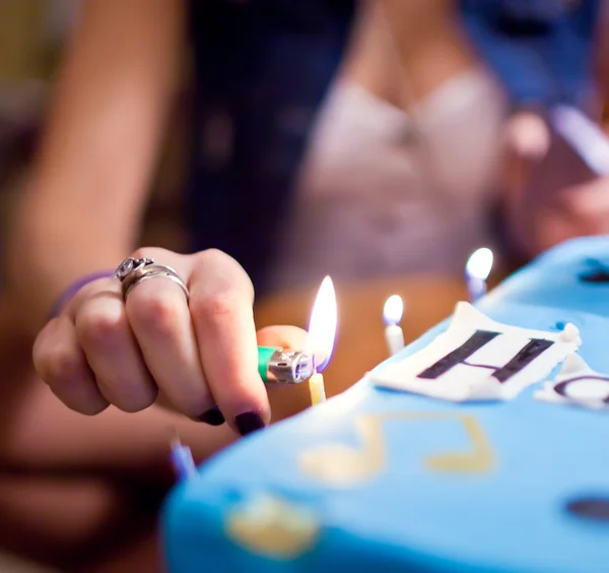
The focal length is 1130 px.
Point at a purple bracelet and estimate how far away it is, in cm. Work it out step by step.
Location: (76, 289)
Endpoints: (49, 316), (113, 270)
Size in the image = √((113 - 49)² + (316 - 270)²) = 79 px
True size ≈ 2.9 cm
Depth = focal length × true size / size in the image = 1130 × 2.9 / 79 = 41.5 cm
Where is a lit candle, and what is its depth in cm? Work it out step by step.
Location: (322, 337)
Endpoints: (315, 404), (328, 276)
Size in the image = √((328 - 315)² + (404 - 276)²) = 129 px
True size ≈ 3.8 cm
Depth = focal length × true size / size in the image = 1130 × 3.8 / 129 = 33.3 cm
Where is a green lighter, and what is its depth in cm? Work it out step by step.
Location: (284, 366)
Endpoints: (258, 362), (314, 369)
Size in the image = √((314 - 258)² + (369 - 362)²) = 56 px
True size ≈ 1.6 cm
Depth = focal length × true size / size in the image = 1130 × 1.6 / 56 = 32.3 cm
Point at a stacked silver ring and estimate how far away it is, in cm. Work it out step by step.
Location: (145, 272)
Endpoints: (115, 271), (181, 277)
Size in the image = √((181 - 115)² + (277 - 271)²) = 66 px
True size ≈ 2.0 cm
Depth = focal length × true size / size in the image = 1130 × 2.0 / 66 = 34.2 cm
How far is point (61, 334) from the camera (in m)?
0.35
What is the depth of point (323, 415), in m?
0.29
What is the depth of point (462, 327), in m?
0.34
